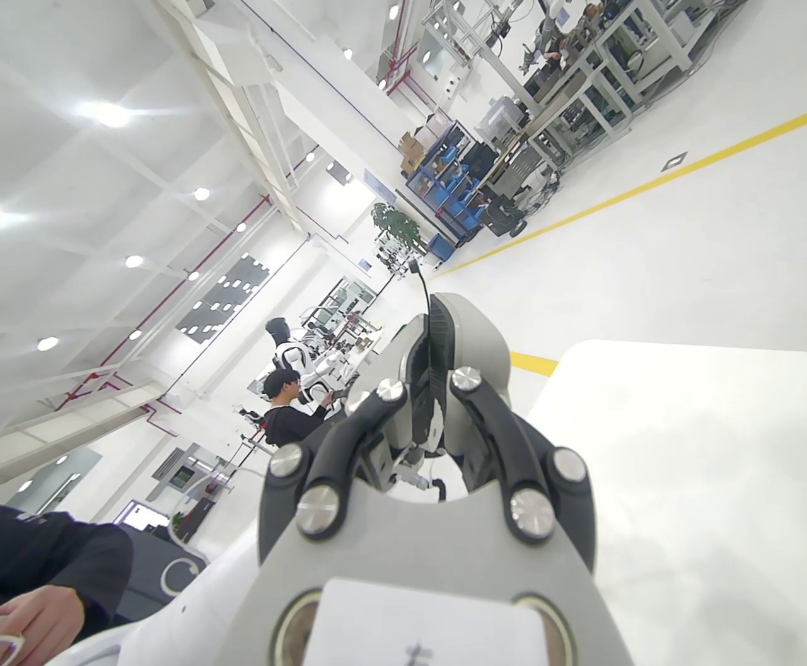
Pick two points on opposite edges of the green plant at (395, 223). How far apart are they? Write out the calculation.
Actual span ≈ 110.9 cm
Endpoints: (373, 209), (422, 240)
Apparent span = √((422 - 373)² + (240 - 209)²) = 58 px
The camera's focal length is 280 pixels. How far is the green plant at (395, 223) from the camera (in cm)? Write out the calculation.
Distance = focal length · actual span / apparent span = 280 · 110.9 / 58 = 535.4 cm
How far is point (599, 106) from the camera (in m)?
3.103
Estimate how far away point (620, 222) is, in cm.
193.1
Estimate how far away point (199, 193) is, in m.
5.328
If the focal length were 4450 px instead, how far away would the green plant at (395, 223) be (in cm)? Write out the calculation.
Distance = focal length · actual span / apparent span = 4450 · 110.9 / 58 = 8508.7 cm
